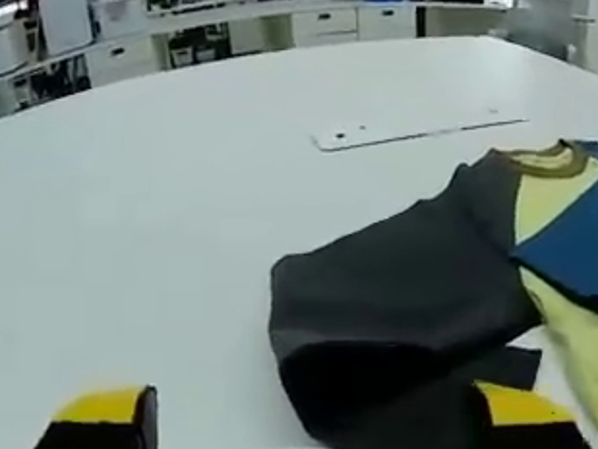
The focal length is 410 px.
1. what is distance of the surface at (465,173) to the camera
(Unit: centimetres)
35.1 centimetres
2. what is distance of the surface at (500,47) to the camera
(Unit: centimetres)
90.7 centimetres
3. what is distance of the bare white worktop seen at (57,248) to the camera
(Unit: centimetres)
32.2 centimetres
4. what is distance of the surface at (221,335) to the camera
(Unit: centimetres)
23.6 centimetres
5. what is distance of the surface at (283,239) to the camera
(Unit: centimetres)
31.0 centimetres
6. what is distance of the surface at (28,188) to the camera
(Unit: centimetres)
43.3 centimetres
